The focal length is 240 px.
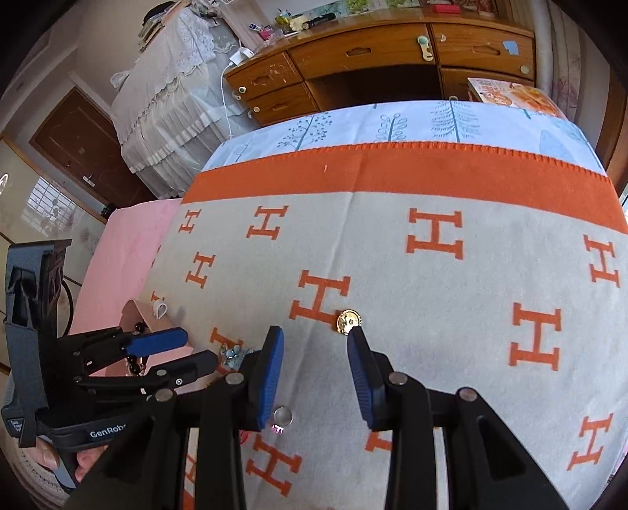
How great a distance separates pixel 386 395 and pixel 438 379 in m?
0.085

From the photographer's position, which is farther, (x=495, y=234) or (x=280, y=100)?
(x=280, y=100)

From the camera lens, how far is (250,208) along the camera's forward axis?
283 millimetres

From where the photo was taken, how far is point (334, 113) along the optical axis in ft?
1.015

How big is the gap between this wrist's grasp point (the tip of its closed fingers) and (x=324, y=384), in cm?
5.7

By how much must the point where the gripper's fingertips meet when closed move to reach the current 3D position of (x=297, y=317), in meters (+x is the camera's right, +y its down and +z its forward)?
(-0.015, 0.002, 0.064)

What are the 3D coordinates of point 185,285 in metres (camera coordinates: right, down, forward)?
(-0.168, 0.020, 0.280)

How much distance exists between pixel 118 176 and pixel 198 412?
3.404 metres

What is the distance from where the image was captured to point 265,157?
0.324 metres

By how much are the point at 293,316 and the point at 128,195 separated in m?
3.294

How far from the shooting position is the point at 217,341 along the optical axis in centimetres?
22.0

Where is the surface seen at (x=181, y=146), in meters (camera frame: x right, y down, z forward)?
(-0.803, -0.750, 1.150)

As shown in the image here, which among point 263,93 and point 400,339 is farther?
point 263,93

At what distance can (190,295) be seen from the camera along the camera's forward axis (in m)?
0.267

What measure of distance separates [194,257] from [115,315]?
27.62 inches

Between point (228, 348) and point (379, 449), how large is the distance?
6.28 inches

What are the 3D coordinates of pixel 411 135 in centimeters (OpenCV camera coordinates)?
(11.0, -15.4, 22.7)

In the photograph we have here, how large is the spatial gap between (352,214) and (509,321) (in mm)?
159

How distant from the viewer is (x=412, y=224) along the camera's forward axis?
0.184 m

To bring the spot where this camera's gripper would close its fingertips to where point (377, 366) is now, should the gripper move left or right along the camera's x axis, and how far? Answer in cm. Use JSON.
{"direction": "right", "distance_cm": 2.3}

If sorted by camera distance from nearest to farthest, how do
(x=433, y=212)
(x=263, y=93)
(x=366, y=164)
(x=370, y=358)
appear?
(x=370, y=358) < (x=433, y=212) < (x=366, y=164) < (x=263, y=93)

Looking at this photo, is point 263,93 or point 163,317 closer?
point 163,317

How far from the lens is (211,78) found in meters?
0.787

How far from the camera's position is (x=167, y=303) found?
0.938 feet

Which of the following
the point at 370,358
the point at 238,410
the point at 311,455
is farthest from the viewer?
the point at 311,455

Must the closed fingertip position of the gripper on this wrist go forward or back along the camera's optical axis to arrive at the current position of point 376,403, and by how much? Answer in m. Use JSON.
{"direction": "back", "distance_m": 0.060}

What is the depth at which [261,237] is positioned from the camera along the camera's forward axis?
0.252 metres
